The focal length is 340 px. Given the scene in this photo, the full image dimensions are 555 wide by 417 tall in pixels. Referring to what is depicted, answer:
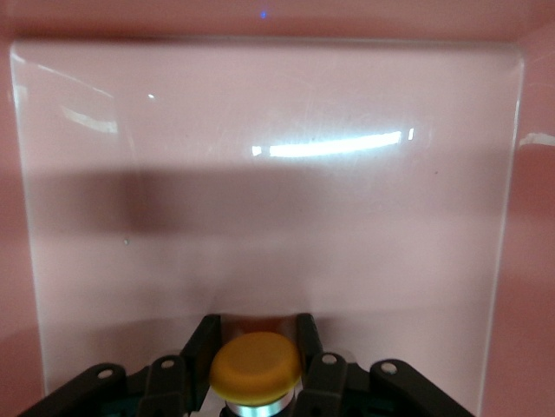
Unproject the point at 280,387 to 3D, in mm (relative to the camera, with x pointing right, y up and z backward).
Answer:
(0, -67, -127)

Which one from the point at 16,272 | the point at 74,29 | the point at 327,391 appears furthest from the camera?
the point at 16,272

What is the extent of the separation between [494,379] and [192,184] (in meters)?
0.166

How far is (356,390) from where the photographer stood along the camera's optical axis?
106 mm

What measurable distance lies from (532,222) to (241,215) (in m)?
0.121

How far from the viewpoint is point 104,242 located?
15.1 centimetres

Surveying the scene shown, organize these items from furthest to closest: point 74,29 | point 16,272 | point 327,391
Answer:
1. point 16,272
2. point 74,29
3. point 327,391

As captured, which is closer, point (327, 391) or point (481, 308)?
point (327, 391)

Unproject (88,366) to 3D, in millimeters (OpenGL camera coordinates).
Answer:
(-93, -76, -162)

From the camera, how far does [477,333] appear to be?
0.161 meters

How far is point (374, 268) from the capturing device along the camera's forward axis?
0.509 feet

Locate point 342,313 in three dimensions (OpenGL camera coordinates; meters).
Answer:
(0.030, -0.049, -0.159)

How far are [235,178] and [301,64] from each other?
55mm

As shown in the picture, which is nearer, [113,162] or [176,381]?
[176,381]

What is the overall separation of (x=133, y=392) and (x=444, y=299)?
0.136 m

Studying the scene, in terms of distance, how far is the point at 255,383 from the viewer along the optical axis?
12.6cm

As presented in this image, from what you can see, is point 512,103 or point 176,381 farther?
point 512,103

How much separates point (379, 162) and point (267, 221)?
0.056 metres

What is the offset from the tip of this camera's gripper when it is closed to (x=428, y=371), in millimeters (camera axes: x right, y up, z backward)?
(84, -20, 0)

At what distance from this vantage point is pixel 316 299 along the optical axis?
15.7 centimetres

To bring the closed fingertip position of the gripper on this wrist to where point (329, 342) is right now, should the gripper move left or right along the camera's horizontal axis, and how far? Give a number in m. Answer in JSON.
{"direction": "right", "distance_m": 0.035}

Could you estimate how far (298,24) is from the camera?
12.3cm

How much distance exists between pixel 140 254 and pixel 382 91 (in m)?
0.129

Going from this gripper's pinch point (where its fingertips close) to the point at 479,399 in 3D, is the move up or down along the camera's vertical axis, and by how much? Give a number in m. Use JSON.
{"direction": "down", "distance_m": 0.034}

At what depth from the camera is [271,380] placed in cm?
12.8

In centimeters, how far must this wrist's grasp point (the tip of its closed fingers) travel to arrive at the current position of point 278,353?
2.6

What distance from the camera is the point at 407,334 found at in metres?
0.161
